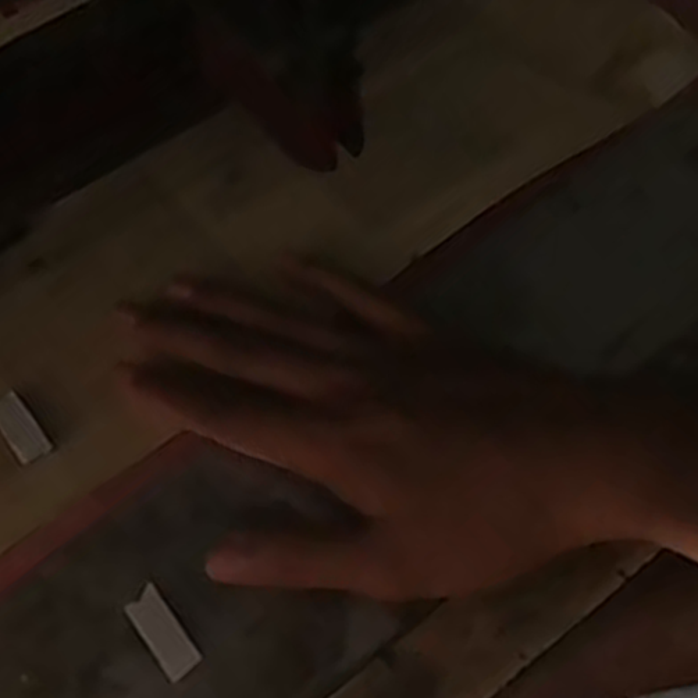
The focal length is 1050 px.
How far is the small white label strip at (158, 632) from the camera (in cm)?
34.4
